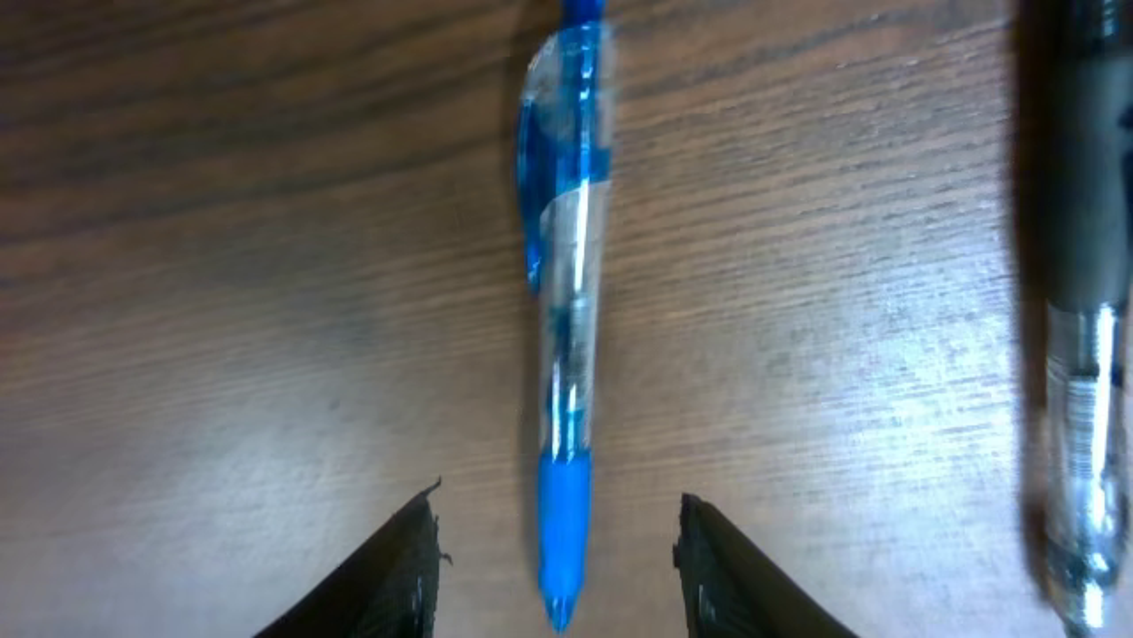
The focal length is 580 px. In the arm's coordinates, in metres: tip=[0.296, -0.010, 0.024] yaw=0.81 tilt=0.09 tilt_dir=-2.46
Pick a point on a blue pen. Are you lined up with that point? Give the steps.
Blue pen: at (565, 337)
Spot straight below the gripper: (572, 434)
Error right in the image ≈ -0.002 m
Error up in the image ≈ 0.022 m
Image right, in the arm's axes = (cos(yaw), sin(yaw)) = (cos(0.81), sin(0.81)) = (0.689, 0.724)
Image up, in the arm's axes = (-sin(yaw), cos(yaw)) = (-0.724, 0.689)
Move = error right × image right + error up × image up = -0.002 × (0.689, 0.724) + 0.022 × (-0.724, 0.689) = (-0.017, 0.014) m
Target = tip + move = (0.296, -0.010) + (-0.017, 0.014) = (0.279, 0.004) m
Length of the move = √((-0.017)² + 0.014²) = 0.022 m
Lined up (within 0.02 m)? 0.022 ≥ 0.02, so no
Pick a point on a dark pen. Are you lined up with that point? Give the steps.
Dark pen: at (1077, 355)
Spot straight below the gripper: (572, 434)
Error right in the image ≈ 0.089 m
Error up in the image ≈ 0.024 m
Image right, in the arm's axes = (cos(yaw), sin(yaw)) = (cos(0.81), sin(0.81)) = (0.689, 0.724)
Image up, in the arm's axes = (-sin(yaw), cos(yaw)) = (-0.724, 0.689)
Move = error right × image right + error up × image up = 0.089 × (0.689, 0.724) + 0.024 × (-0.724, 0.689) = (0.044, 0.081) m
Target = tip + move = (0.296, -0.010) + (0.044, 0.081) = (0.340, 0.071) m
Length of the move = √(0.044² + 0.081²) = 0.092 m
Lined up (within 0.02 m)? 0.092 ≥ 0.02, so no
